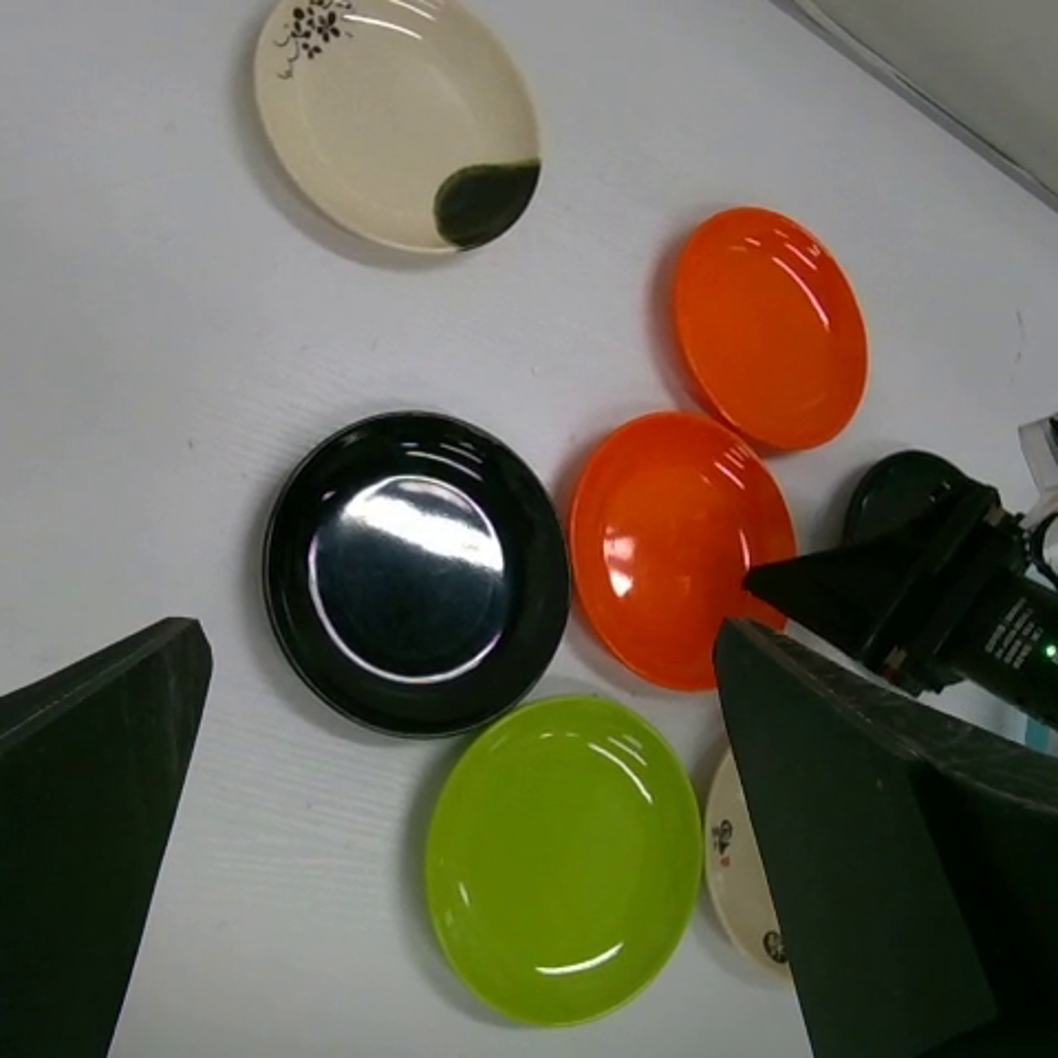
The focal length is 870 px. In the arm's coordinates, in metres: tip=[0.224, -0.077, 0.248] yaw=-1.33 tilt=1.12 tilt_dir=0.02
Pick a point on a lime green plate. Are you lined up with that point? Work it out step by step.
Lime green plate: at (565, 847)
Where the gripper would land if lowered straight down: (240, 677)
Offset right in the image ≈ 0.156 m
Offset up in the image ≈ -0.081 m
Image right, in the arm's axes = (cos(yaw), sin(yaw)) = (cos(-1.33), sin(-1.33)) = (0.238, -0.971)
Image up, in the arm's axes = (-sin(yaw), cos(yaw)) = (0.971, 0.238)
Move = offset right * image right + offset up * image up = 0.156 * (0.238, -0.971) + (-0.081) * (0.971, 0.238) = (-0.042, -0.171) m
Target = tip + move = (0.224, -0.077) + (-0.042, -0.171) = (0.182, -0.248) m
Length of the move = sqrt((-0.042)^2 + (-0.171)^2) = 0.176 m
Lined up (within 0.02 m)? 0.176 >= 0.02, so no
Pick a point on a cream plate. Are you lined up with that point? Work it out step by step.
Cream plate: at (393, 100)
Where the gripper would land if lowered straight down: (240, 677)
Offset right in the image ≈ 0.060 m
Offset up in the image ≈ 0.288 m
Image right, in the arm's axes = (cos(yaw), sin(yaw)) = (cos(-1.33), sin(-1.33)) = (0.238, -0.971)
Image up, in the arm's axes = (-sin(yaw), cos(yaw)) = (0.971, 0.238)
Move = offset right * image right + offset up * image up = 0.060 * (0.238, -0.971) + 0.288 * (0.971, 0.238) = (0.294, 0.010) m
Target = tip + move = (0.224, -0.077) + (0.294, 0.010) = (0.518, -0.067) m
Length of the move = sqrt(0.294^2 + 0.010^2) = 0.294 m
Lined up (within 0.02 m)? 0.294 >= 0.02, so no
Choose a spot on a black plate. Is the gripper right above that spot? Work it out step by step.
Black plate: at (413, 545)
Where the gripper would land if lowered straight down: (240, 677)
Offset right in the image ≈ 0.076 m
Offset up in the image ≈ 0.062 m
Image right, in the arm's axes = (cos(yaw), sin(yaw)) = (cos(-1.33), sin(-1.33)) = (0.238, -0.971)
Image up, in the arm's axes = (-sin(yaw), cos(yaw)) = (0.971, 0.238)
Move = offset right * image right + offset up * image up = 0.076 * (0.238, -0.971) + 0.062 * (0.971, 0.238) = (0.078, -0.059) m
Target = tip + move = (0.224, -0.077) + (0.078, -0.059) = (0.302, -0.136) m
Length of the move = sqrt(0.078^2 + (-0.059)^2) = 0.098 m
Lined up (within 0.02 m)? 0.098 >= 0.02, so no
